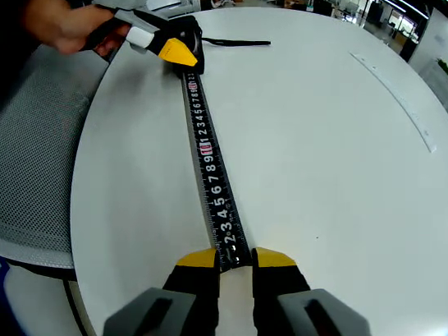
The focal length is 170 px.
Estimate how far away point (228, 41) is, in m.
0.263
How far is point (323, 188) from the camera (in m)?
0.148
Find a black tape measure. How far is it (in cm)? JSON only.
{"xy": [221, 213], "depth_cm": 12.3}
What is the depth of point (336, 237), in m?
0.128
